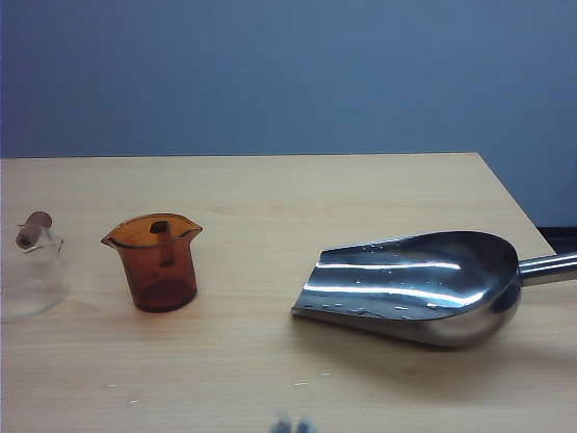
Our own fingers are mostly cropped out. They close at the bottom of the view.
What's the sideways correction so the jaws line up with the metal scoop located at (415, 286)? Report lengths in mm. Something like 65 mm to the right.
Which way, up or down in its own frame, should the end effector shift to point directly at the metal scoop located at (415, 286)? Go down.
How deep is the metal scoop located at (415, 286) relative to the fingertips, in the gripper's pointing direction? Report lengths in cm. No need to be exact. Close to 24 cm.
